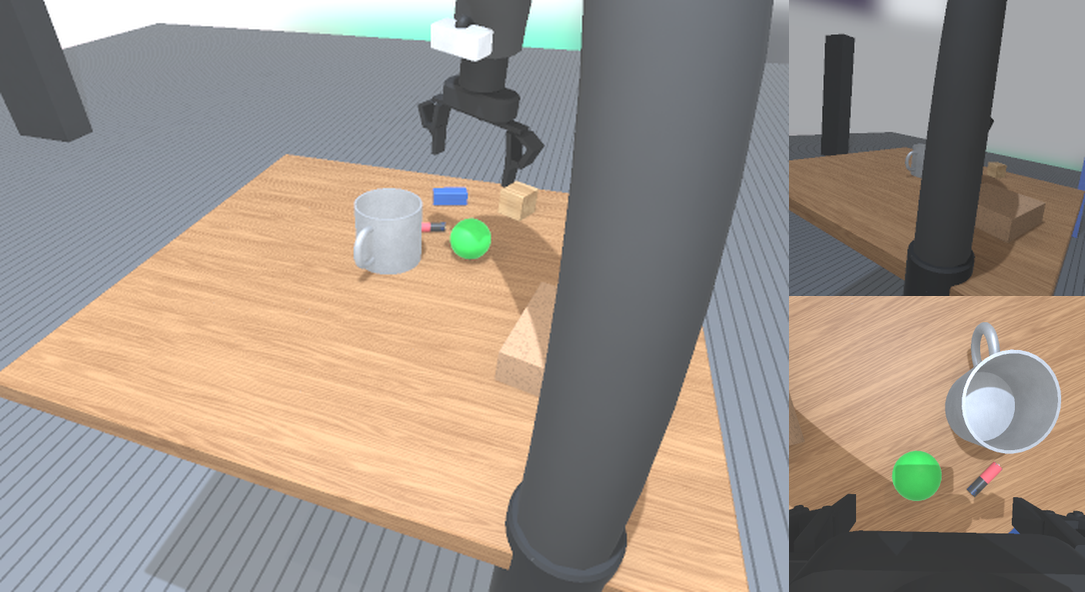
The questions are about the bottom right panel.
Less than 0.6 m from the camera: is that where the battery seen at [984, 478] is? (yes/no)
yes
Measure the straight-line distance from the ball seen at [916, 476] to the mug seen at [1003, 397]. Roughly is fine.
Roughly 0.15 m in a straight line.
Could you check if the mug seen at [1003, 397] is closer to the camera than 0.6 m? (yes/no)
yes
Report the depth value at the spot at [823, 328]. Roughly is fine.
Approximately 0.25 m.
